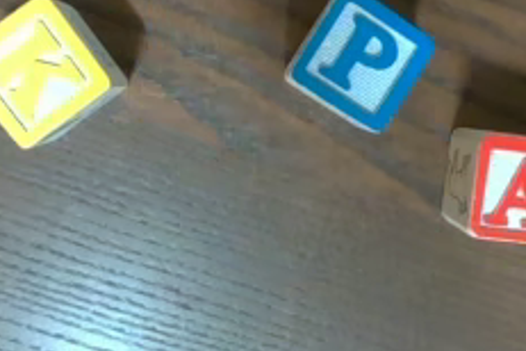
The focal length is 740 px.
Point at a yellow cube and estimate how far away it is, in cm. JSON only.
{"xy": [44, 76], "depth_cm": 19.3}
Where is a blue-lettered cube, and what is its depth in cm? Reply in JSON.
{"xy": [363, 58], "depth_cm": 19.9}
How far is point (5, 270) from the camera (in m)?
0.23
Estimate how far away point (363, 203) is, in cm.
23.4
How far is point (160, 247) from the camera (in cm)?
23.1
